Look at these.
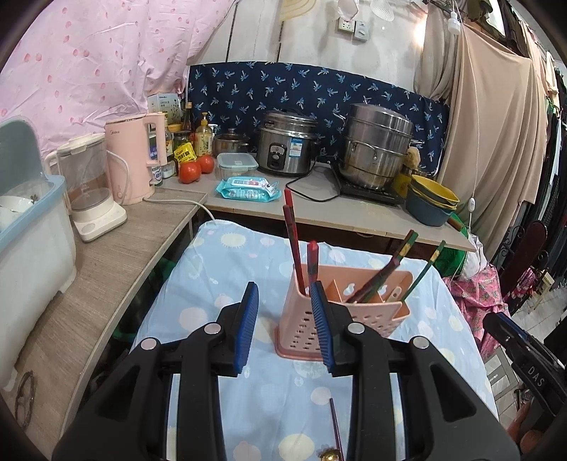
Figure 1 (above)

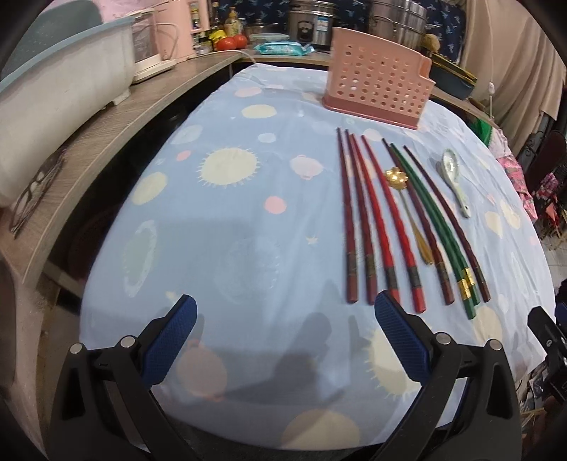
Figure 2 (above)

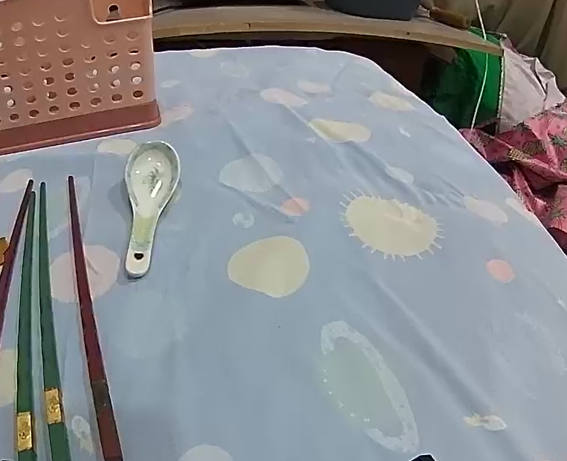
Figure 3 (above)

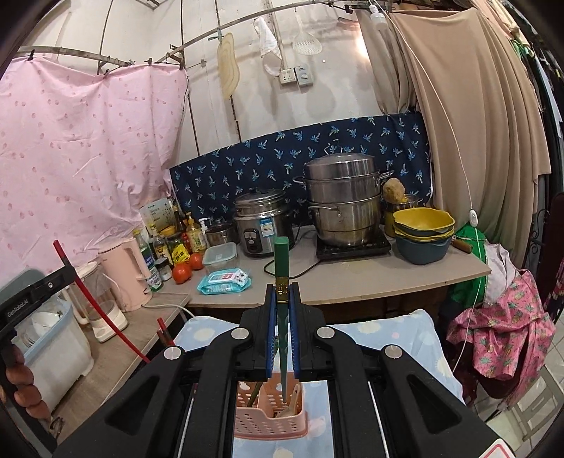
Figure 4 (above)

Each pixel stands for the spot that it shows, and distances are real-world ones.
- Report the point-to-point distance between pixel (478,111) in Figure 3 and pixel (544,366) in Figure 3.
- I get 85.1 centimetres.
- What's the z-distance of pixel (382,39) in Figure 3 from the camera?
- About 83.8 centimetres.
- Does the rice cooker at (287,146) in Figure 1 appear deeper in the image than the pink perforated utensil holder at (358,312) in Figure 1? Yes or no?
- yes
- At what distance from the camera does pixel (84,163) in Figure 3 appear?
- I'd say 34.5 centimetres.
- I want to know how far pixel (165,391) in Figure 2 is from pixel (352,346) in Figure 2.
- They're about 13.0 centimetres apart.
